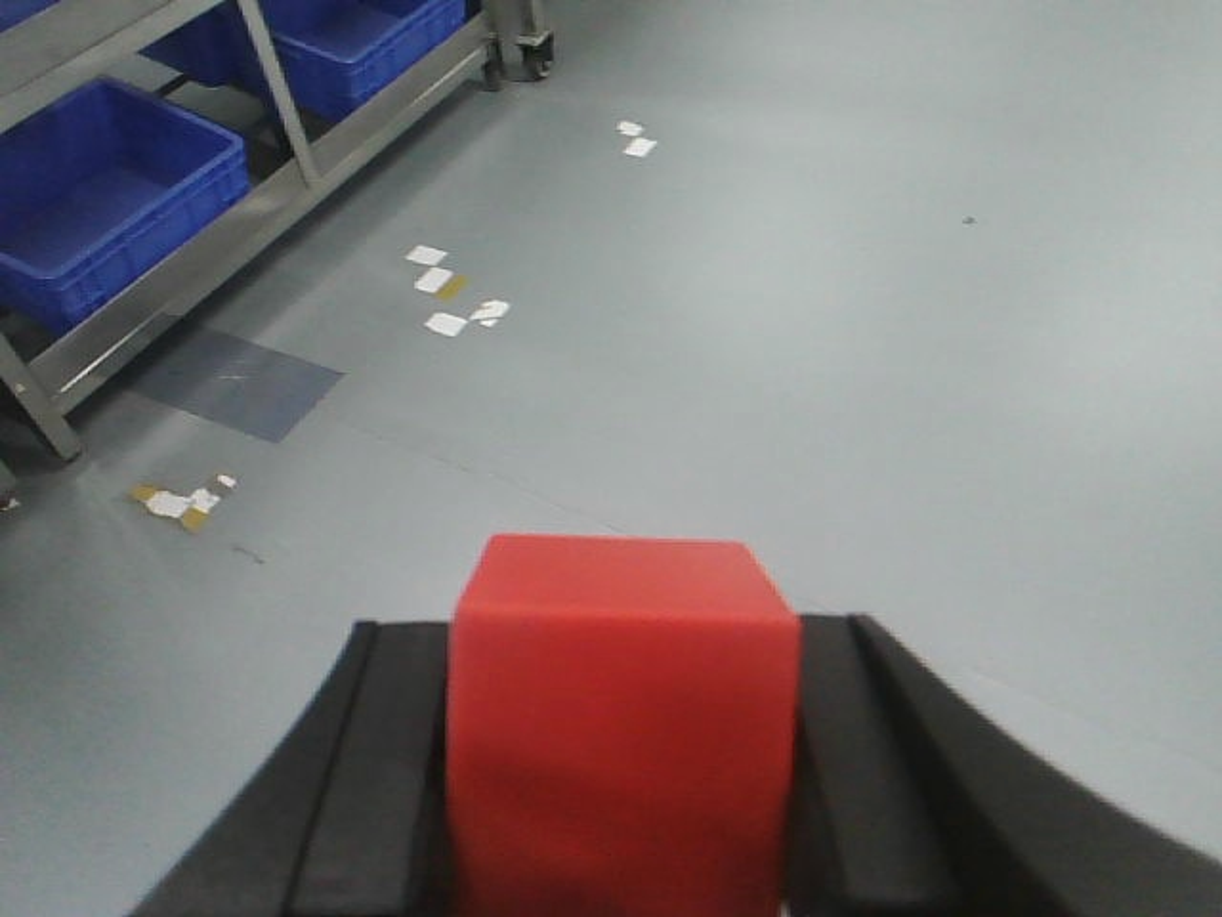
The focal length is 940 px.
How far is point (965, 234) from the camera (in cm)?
158.9
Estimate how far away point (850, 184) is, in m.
1.74
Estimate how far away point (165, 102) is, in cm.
166.5
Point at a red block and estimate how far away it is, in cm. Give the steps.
Pixel: (625, 667)
Edge pixels: (447, 724), (792, 735)
Span in pixels = √((792 − 447)² + (735 − 724)²) = 345 px
Physical span ≈ 3.6 cm
Depth = focal length × physical span / span in pixels = 940 × 3.6 / 345 = 9.8 cm
